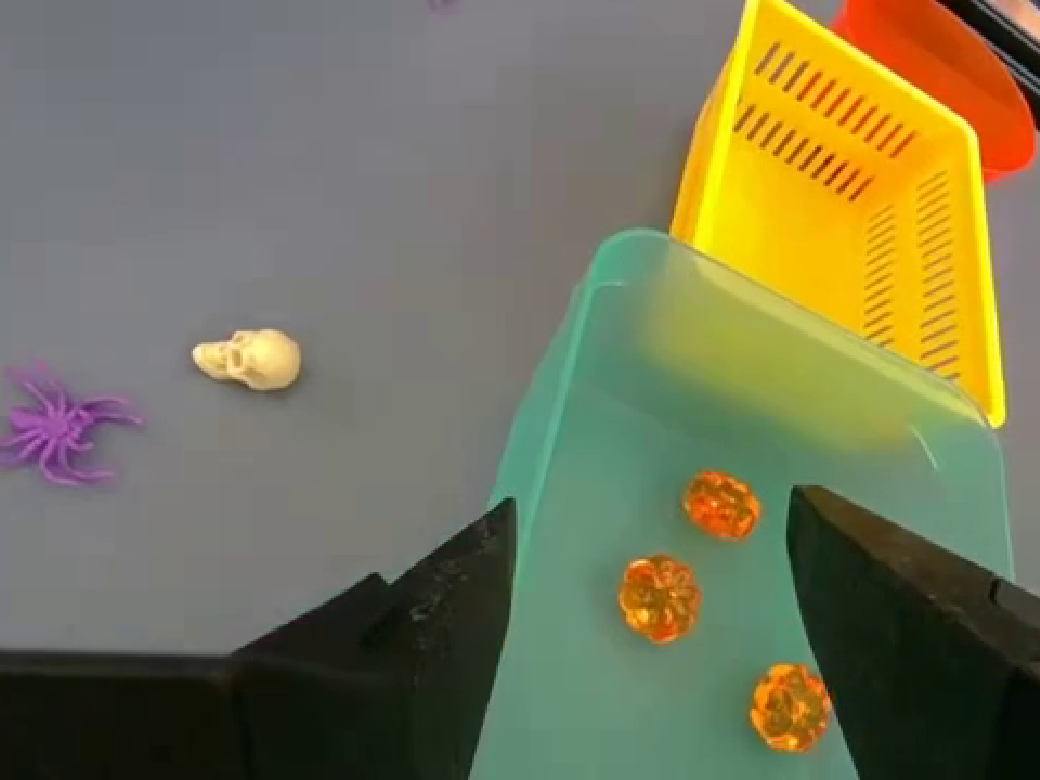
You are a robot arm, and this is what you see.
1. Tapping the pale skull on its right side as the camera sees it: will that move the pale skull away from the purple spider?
no
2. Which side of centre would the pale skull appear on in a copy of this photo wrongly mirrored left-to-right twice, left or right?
left
